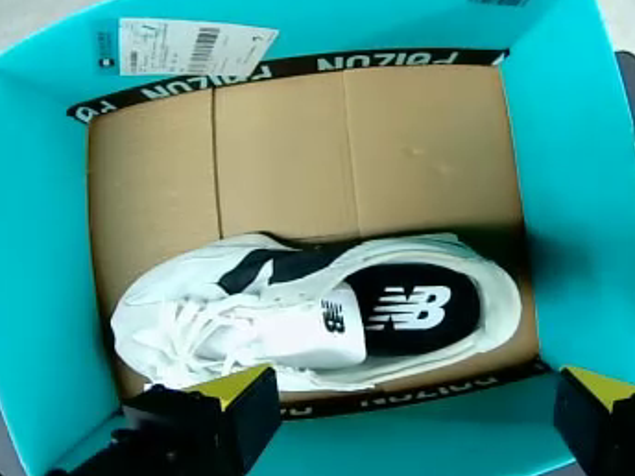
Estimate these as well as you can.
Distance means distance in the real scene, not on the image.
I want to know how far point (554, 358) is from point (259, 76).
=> 13.3 in
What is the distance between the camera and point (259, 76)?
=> 12.0 in
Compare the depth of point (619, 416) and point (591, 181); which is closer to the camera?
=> point (619, 416)
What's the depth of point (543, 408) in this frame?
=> 8.2 in
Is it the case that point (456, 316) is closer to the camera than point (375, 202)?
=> yes
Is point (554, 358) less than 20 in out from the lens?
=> yes
